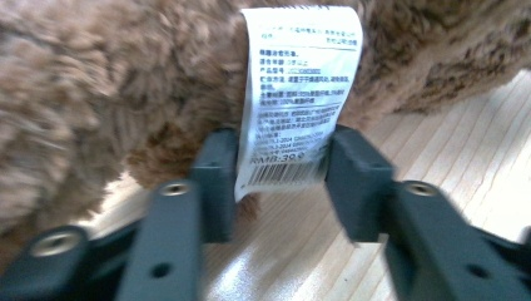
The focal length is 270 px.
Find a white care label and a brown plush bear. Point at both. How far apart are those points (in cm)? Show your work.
White care label: at (304, 39), depth: about 8.5 cm
Brown plush bear: at (117, 75), depth: about 8.2 cm
Gap in the image plane: about 5.8 cm
Depth gap = 8.5 - 8.2 = 0.3 cm
Distance = sqrt(gap in the image plane^2 + depth gap^2) = sqrt(5.8^2 + 0.3^2) = 5.8 cm
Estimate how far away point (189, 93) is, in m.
0.099
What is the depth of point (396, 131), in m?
0.181
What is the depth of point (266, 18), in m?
0.083
